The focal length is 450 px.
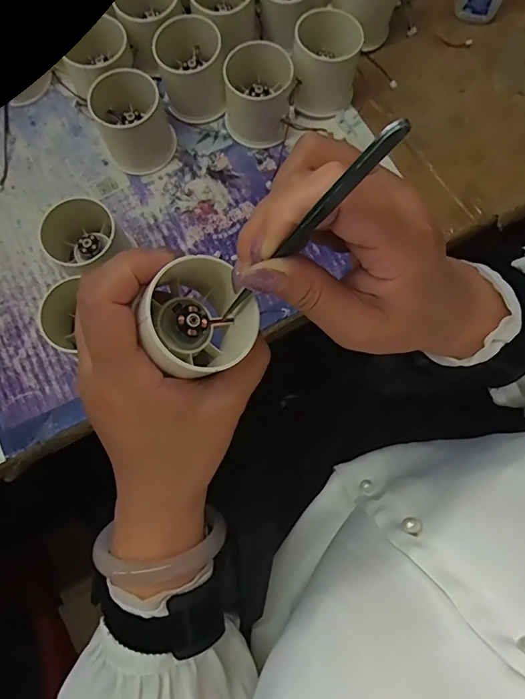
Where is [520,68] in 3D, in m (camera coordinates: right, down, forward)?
(0.219, -0.239, 0.380)

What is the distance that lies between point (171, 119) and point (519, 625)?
395 millimetres

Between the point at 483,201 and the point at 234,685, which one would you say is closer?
the point at 234,685

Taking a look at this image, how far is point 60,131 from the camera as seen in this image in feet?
1.219

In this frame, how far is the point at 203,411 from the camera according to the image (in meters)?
0.210

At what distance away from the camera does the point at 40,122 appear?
0.373m

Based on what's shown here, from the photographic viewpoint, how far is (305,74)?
338mm

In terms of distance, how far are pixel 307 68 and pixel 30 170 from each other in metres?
0.234

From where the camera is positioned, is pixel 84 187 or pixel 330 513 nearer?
pixel 330 513

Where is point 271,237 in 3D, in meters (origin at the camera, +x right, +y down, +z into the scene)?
(0.003, -0.040, 0.162)

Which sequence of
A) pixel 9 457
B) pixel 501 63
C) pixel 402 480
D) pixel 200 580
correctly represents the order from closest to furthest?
pixel 200 580 < pixel 402 480 < pixel 9 457 < pixel 501 63

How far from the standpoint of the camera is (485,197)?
1.145 feet

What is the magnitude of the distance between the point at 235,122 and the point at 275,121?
0.035m

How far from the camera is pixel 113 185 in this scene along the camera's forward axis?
35.9 centimetres

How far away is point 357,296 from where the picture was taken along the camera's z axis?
0.621 ft

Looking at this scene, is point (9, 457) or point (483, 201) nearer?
point (9, 457)

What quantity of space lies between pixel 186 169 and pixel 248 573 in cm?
30.1

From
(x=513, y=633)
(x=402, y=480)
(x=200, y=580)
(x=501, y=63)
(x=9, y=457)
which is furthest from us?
(x=501, y=63)

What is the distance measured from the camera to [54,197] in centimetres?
35.9

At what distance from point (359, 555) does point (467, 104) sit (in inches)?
14.20

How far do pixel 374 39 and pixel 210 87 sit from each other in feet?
0.478

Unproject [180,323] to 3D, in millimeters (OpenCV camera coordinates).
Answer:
(-38, -12, 205)

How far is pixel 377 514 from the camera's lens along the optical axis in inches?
10.03
